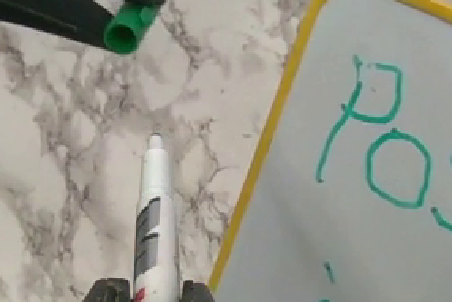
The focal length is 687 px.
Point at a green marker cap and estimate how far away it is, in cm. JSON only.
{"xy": [130, 24], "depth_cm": 20.7}
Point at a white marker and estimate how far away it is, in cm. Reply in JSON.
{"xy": [151, 203], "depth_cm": 16.9}
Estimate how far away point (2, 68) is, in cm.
66.5
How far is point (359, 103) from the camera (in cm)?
30.9
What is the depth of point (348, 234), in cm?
32.8
